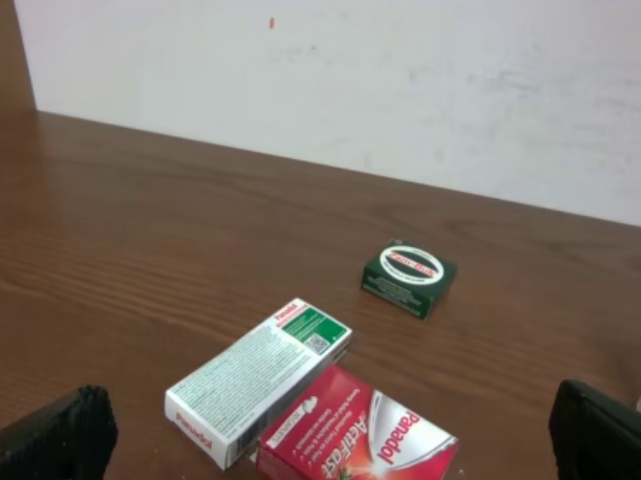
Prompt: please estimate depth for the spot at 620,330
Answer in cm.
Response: 39.5

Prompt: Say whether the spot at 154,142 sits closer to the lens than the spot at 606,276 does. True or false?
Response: false

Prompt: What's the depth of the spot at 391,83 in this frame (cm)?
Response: 55.1

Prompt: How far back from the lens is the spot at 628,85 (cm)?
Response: 49.9

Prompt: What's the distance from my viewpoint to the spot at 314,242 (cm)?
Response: 46.2

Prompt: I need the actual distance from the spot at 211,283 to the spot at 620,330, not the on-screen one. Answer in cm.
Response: 35.5

